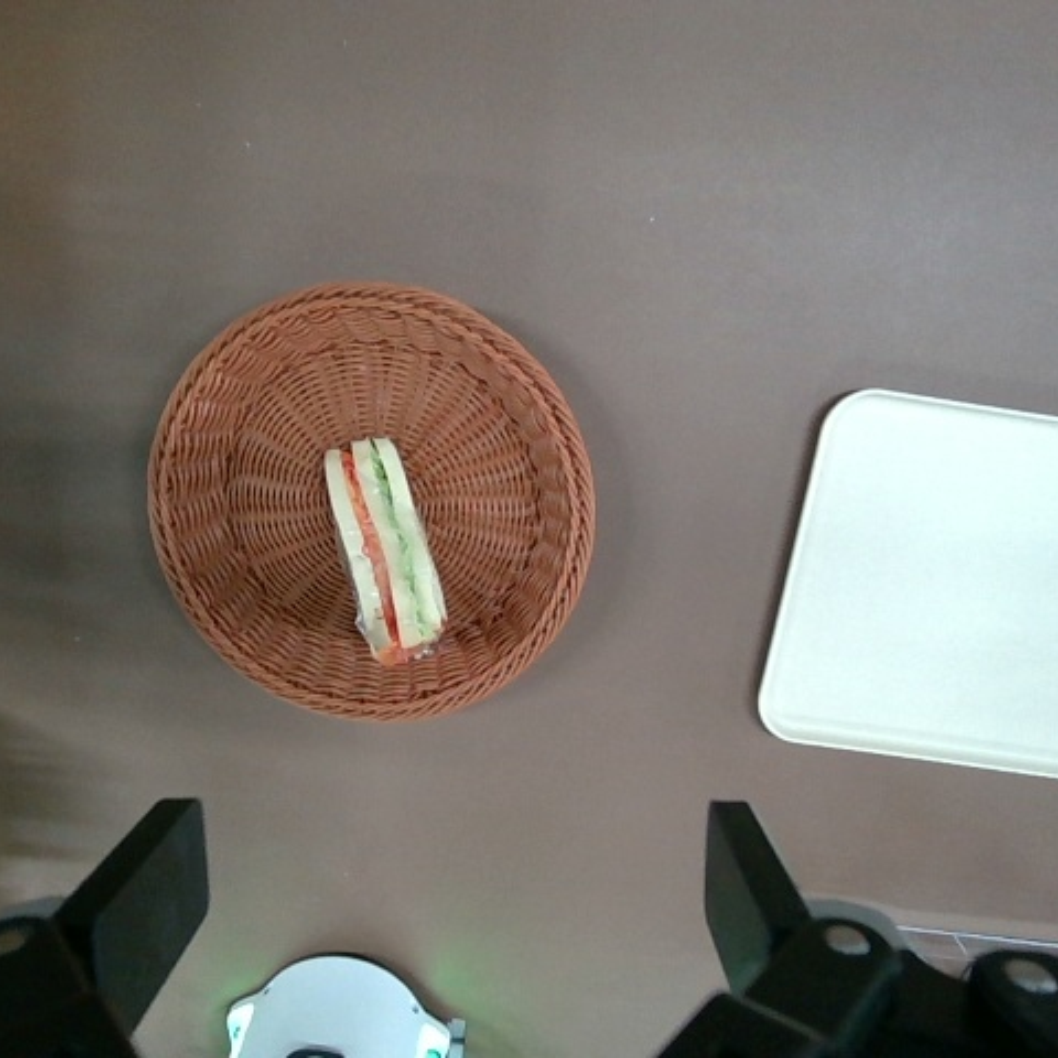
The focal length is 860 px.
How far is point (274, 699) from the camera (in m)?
0.656
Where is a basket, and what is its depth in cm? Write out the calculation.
Position in the image: (256, 422)
Edge pixels: (148, 502), (594, 502)
Apparent size = 594 − 148 = 446 px
Physical size ≈ 29.3 cm
Depth = focal length × physical size / apparent size = 860 × 29.3 / 446 = 56.5 cm
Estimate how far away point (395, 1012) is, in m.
0.677
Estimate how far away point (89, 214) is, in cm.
56.8
